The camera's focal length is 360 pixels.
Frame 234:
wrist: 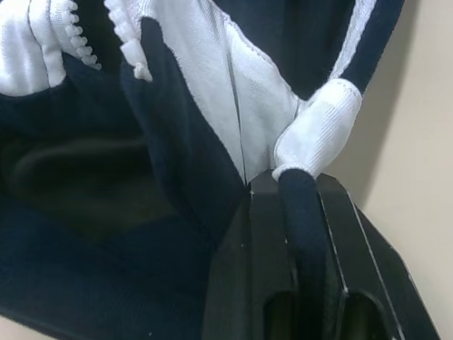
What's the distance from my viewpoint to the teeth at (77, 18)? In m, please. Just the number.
0.113
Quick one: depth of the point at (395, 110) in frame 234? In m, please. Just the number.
0.119
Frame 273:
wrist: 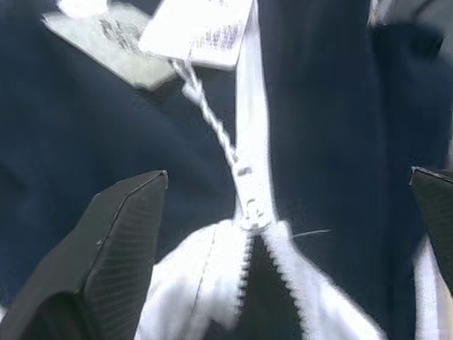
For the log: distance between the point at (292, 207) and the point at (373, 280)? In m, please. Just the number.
0.046
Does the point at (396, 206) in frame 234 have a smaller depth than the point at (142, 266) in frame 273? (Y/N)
N
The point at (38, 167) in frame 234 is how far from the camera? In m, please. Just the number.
0.143
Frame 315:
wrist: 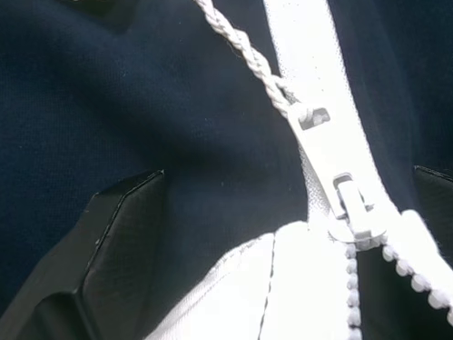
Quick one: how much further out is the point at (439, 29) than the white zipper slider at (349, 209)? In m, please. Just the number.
0.021
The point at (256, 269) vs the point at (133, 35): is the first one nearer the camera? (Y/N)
Y
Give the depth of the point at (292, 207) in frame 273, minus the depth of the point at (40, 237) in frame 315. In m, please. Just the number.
0.062
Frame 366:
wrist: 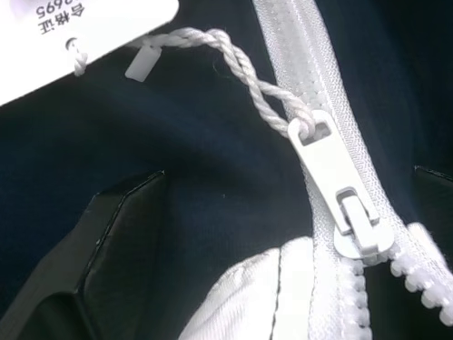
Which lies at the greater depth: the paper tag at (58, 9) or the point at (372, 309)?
paper tag at (58, 9)
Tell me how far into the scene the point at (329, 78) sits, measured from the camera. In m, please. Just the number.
0.092
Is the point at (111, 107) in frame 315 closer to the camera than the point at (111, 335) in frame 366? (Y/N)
N
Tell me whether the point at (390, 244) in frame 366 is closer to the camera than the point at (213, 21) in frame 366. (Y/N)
Y
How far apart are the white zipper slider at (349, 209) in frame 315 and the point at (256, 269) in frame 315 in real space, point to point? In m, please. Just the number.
0.024
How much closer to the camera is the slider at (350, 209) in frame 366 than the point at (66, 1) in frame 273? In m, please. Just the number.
0.139
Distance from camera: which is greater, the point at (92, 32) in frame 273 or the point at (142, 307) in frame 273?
point at (92, 32) in frame 273
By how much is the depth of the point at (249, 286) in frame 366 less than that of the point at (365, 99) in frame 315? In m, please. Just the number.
0.024
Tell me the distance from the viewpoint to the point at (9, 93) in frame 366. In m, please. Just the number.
0.091
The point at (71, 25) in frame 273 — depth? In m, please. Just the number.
0.200
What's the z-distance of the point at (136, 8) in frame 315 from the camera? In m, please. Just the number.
0.108
